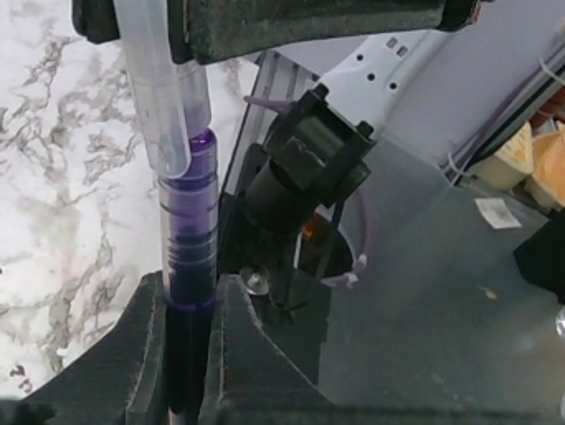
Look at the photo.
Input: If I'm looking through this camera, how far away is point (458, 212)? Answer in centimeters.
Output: 84.3 cm
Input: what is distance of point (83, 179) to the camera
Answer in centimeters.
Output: 54.1 cm
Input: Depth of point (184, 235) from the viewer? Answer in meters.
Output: 0.110 m
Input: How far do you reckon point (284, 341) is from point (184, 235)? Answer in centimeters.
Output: 44.6 cm
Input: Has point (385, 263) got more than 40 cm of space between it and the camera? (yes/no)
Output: Yes
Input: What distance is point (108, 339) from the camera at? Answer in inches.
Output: 4.0 in
